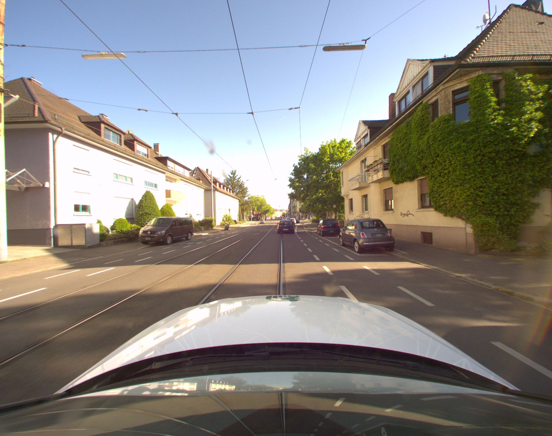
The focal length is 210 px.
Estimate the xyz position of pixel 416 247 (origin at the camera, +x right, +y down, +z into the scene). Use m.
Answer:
(6.40, 1.40, 9.72)

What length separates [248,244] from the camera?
12.3m

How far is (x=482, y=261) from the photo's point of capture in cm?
667

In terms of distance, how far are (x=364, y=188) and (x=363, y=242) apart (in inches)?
401

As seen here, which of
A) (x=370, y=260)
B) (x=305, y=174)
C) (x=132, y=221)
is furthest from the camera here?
(x=305, y=174)

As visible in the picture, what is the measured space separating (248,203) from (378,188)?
5588cm

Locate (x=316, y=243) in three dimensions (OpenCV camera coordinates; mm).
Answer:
(2233, 1596, 12679)

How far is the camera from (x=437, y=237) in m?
9.47

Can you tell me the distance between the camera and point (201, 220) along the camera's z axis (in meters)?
30.8

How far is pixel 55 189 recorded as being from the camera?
12154mm

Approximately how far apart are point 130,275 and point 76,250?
29.0ft

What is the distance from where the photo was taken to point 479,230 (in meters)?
7.60

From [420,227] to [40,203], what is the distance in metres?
21.1

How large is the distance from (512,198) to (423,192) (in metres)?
3.25

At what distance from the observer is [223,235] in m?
21.3

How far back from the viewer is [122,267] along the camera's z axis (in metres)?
7.18

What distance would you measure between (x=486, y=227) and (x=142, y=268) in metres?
12.1

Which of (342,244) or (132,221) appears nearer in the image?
(342,244)

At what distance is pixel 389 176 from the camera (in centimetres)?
1278

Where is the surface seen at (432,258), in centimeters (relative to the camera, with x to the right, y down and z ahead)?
(555, 150, 751)

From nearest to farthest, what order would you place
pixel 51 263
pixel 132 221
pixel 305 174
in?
pixel 51 263 < pixel 132 221 < pixel 305 174

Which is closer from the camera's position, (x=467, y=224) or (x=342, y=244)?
(x=467, y=224)

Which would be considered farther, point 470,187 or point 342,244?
point 342,244
